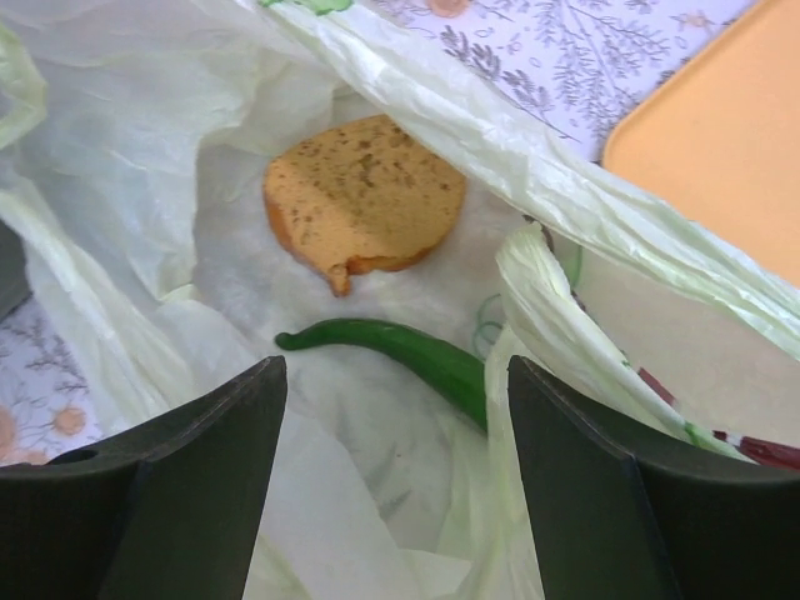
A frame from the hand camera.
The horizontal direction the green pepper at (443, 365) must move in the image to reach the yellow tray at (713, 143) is right.
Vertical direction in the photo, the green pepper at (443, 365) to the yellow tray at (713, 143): up.
